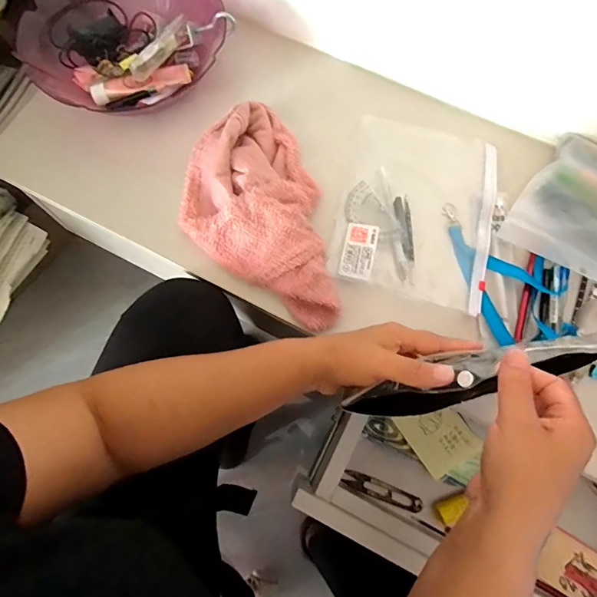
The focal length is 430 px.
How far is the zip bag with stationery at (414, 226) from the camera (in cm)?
50.9
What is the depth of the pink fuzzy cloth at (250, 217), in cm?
47.0
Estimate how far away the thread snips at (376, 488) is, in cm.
53.9
